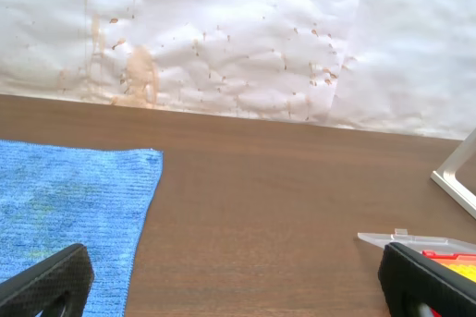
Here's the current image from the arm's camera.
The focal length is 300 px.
Relative to my fingers, the cloth at column 34, row 198 is on my left.
The approach depth from the fingertips to the cloth at column 34, row 198 is about 19 cm.
